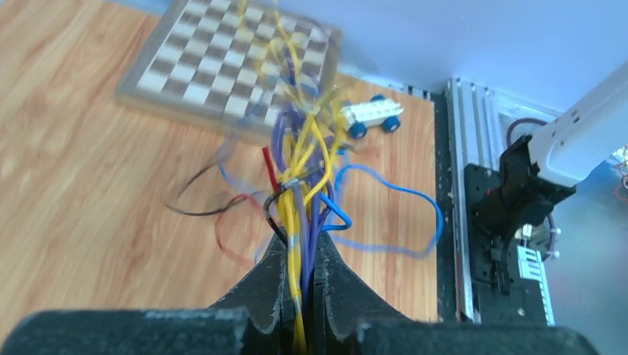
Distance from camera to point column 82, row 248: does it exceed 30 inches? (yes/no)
No

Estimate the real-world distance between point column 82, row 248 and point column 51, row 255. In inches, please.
1.2 inches

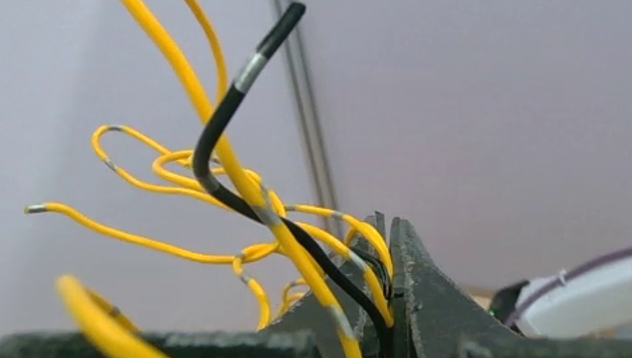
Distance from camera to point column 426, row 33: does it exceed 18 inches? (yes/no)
Yes

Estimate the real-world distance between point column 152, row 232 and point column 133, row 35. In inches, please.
9.2 inches

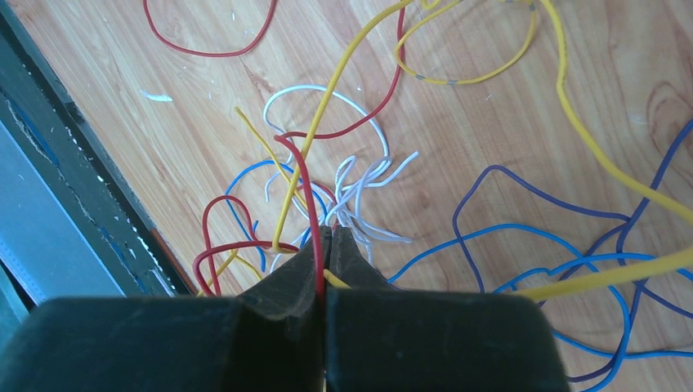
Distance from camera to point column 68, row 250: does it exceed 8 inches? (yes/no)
Yes

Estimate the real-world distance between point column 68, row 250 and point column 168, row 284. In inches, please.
8.3 inches

